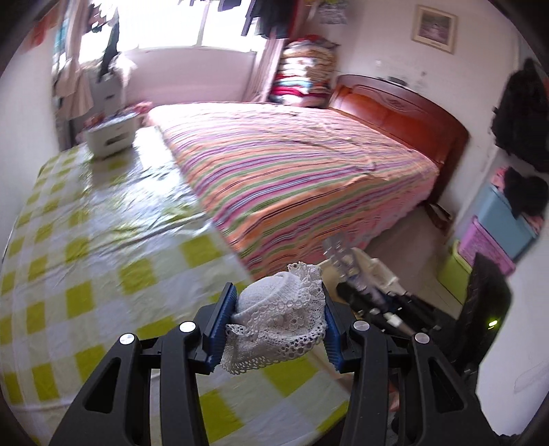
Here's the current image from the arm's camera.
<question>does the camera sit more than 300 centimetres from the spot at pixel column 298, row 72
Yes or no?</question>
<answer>no</answer>
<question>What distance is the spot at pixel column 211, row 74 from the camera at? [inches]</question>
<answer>80.2 inches</answer>
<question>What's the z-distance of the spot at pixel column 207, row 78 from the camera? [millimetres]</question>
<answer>2052 millimetres</answer>
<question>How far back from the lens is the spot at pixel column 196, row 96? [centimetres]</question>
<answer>214.7 centimetres</answer>
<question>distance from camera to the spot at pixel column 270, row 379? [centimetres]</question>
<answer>19.9 centimetres</answer>
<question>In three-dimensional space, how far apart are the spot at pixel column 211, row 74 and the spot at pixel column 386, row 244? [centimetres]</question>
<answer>271.4 centimetres</answer>
